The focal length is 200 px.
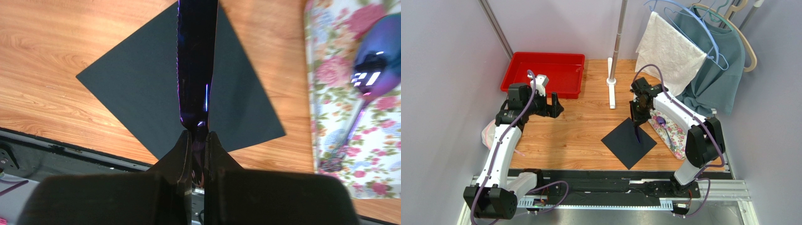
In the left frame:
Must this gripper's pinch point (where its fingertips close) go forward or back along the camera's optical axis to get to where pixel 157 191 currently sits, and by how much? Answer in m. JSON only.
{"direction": "back", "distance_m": 0.113}

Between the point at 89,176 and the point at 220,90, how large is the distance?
21.0 cm

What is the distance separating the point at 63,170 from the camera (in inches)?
15.94

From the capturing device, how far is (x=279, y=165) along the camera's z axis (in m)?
0.30

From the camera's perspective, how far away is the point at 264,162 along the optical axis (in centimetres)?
29.8

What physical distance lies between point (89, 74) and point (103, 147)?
141mm

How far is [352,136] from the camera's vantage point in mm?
240

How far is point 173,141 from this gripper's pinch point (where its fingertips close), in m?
0.16

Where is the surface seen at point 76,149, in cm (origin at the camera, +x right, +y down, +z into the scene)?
(-22.0, 6.9, 36.4)

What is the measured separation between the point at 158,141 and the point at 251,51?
0.613 feet

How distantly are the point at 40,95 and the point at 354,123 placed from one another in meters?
0.41

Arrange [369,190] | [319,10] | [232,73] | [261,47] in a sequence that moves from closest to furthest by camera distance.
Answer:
1. [319,10]
2. [261,47]
3. [232,73]
4. [369,190]

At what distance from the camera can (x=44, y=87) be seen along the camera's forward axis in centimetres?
27.9

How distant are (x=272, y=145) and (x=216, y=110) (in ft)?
0.31

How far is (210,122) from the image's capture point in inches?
10.53

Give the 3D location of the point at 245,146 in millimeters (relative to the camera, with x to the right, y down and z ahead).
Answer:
(67, 49, 283)

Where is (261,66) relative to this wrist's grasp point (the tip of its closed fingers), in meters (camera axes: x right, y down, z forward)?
(0.067, -0.065, 0.061)

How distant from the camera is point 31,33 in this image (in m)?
0.23

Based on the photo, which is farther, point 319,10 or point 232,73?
point 232,73

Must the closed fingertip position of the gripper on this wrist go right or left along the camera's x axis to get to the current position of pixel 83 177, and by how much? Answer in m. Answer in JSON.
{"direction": "left", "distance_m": 0.019}

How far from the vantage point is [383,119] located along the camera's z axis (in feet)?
0.72

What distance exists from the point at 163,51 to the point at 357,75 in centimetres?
19.1

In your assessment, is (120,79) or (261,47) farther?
(120,79)

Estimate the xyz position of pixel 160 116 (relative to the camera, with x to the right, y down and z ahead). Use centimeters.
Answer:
(-5.1, 0.7, 27.6)

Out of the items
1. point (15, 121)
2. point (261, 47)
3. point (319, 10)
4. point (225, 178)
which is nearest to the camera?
point (225, 178)

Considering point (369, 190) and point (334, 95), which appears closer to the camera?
point (334, 95)

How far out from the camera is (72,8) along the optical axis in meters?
0.21
